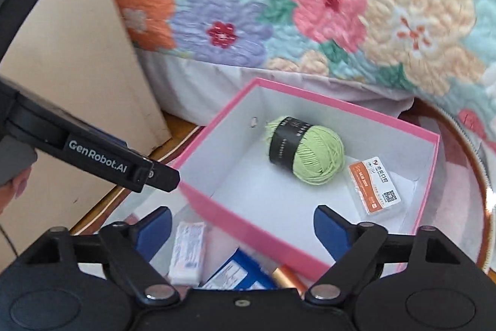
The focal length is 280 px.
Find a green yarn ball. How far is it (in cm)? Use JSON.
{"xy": [306, 151], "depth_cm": 37.2}
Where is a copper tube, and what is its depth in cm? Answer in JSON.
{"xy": [285, 276], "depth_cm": 30.7}
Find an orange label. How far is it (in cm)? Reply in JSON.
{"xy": [376, 189], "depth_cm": 34.4}
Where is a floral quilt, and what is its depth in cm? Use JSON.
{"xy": [321, 0], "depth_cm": 34.5}
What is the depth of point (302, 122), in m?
0.40
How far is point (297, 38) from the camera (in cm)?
40.5
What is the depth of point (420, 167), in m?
0.33
